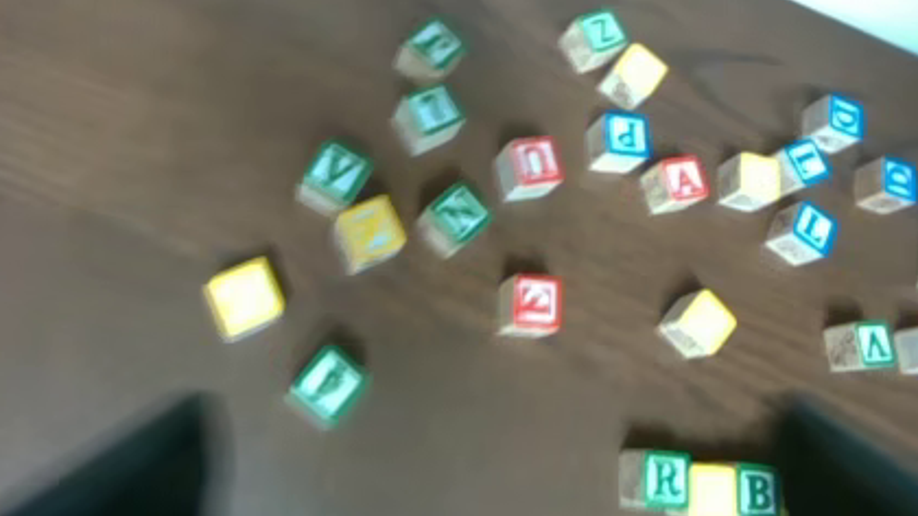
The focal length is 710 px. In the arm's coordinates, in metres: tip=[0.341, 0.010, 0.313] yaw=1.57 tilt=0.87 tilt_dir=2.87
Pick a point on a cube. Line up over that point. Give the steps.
Cube: pixel (243, 291)
Where the gripper would land: (298, 448)
Error right in the picture: about -0.037 m
Error up in the picture: about 0.075 m
Picture right, in the arm's axes = (cos(yaw), sin(yaw)) = (cos(1.57), sin(1.57)) = (0.001, 1.000)
Picture up, in the arm's axes = (-sin(yaw), cos(yaw)) = (-1.000, 0.001)
Move = error right * picture right + error up * picture up = -0.037 * (0.001, 1.000) + 0.075 * (-1.000, 0.001) = (-0.075, -0.037) m
New position = tip + move = (0.341, 0.010) + (-0.075, -0.037) = (0.266, -0.027) m
Length of the move = sqrt((-0.075)^2 + (-0.037)^2) = 0.084 m
Already lined up (within 0.02 m)? 0.084 >= 0.02, so no
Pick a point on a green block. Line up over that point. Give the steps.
Green block: pixel (326, 390)
Where the gripper would land: (298, 448)
Error right in the picture: about 0.009 m
Error up in the picture: about 0.028 m
Picture right, in the arm's axes = (cos(yaw), sin(yaw)) = (cos(1.57), sin(1.57)) = (0.001, 1.000)
Picture up, in the arm's axes = (-sin(yaw), cos(yaw)) = (-1.000, 0.001)
Move = error right * picture right + error up * picture up = 0.009 * (0.001, 1.000) + 0.028 * (-1.000, 0.001) = (-0.028, 0.009) m
New position = tip + move = (0.341, 0.010) + (-0.028, 0.009) = (0.313, 0.019) m
Length of the move = sqrt((-0.028)^2 + 0.009^2) = 0.029 m
Already lined up (within 0.02 m)? 0.029 >= 0.02, so no
